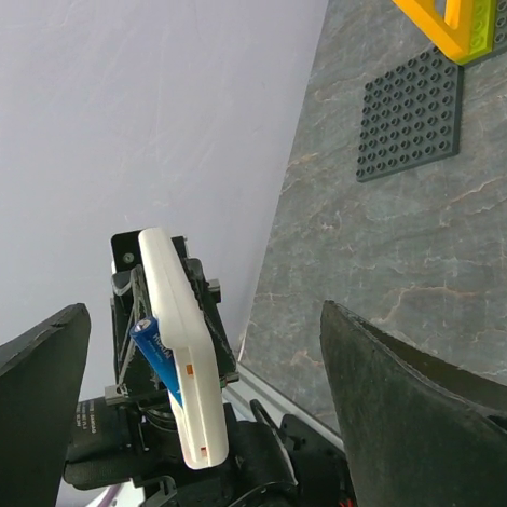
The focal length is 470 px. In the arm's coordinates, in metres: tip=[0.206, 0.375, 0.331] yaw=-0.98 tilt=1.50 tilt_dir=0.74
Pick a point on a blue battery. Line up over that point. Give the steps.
Blue battery: pixel (145, 331)
Where the gripper would land: (203, 313)
Gap right in the image: about -0.019 m
Gap up in the image: about -0.002 m
Image right, in the arm's axes = (cos(yaw), sin(yaw)) = (cos(-0.98), sin(-0.98)) = (0.557, -0.830)
Image up, in the arm's axes = (-sin(yaw), cos(yaw)) = (0.830, 0.557)
Move = gap right * image right + gap up * image up = -0.019 * (0.557, -0.830) + (-0.002) * (0.830, 0.557) = (-0.012, 0.015) m
Target = tip + move = (0.206, 0.375) + (-0.012, 0.015) = (0.194, 0.390) m
Distance to move = sqrt((-0.012)^2 + 0.015^2) = 0.019 m
Lined up to begin with (within 0.02 m)? 0.019 < 0.02, so yes
